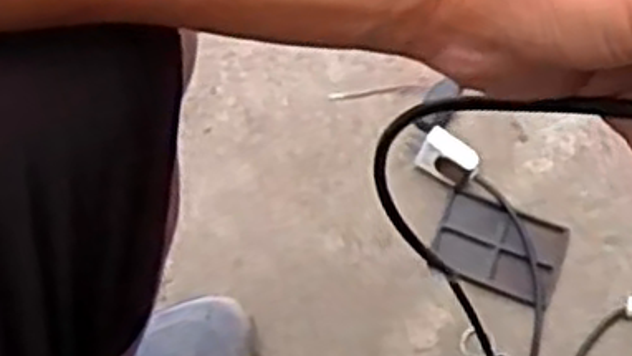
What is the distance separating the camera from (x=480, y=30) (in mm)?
316

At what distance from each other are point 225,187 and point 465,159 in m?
0.180

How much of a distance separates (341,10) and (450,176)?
47.0 centimetres

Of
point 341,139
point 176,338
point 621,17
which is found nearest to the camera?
point 621,17

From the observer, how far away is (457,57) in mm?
330

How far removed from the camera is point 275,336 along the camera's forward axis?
752mm

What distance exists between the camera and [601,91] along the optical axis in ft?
1.190

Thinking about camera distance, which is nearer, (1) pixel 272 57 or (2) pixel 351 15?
(2) pixel 351 15

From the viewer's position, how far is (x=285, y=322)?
2.480ft

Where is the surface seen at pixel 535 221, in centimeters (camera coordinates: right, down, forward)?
(16.3, 3.2, 77.8)

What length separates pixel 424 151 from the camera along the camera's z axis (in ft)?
2.569

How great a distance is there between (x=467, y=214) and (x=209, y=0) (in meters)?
0.493

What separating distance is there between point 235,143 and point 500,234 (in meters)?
0.211

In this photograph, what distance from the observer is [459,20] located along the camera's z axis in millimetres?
316

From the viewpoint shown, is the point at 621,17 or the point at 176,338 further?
the point at 176,338

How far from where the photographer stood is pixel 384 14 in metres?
0.318

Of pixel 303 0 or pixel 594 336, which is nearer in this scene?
pixel 303 0

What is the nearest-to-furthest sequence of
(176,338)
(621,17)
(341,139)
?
(621,17) < (176,338) < (341,139)

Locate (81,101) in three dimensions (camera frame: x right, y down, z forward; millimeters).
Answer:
(-75, -24, 341)

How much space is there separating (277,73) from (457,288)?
0.219 m

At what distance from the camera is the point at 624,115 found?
36.2cm

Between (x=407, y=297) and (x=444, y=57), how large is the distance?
44.8cm

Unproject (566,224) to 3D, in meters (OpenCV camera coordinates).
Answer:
(0.186, 0.035, 0.779)
